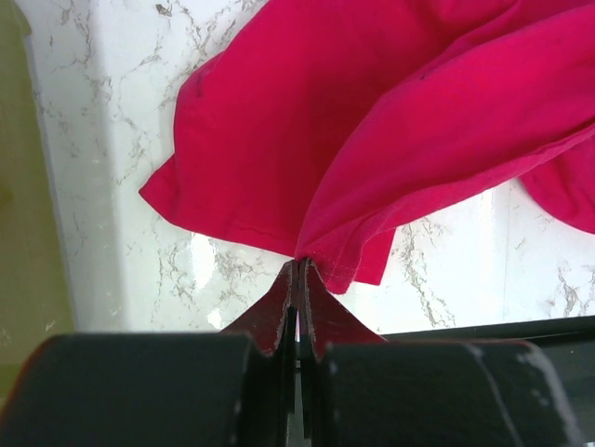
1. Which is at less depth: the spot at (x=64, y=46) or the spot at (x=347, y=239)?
spot at (x=347, y=239)
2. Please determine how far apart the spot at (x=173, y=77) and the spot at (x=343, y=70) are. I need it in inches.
5.3
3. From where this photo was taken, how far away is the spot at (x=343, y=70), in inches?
11.3
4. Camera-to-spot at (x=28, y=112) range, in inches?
9.4
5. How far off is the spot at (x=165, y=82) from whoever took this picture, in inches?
11.3
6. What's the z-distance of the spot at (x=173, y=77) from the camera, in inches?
11.3
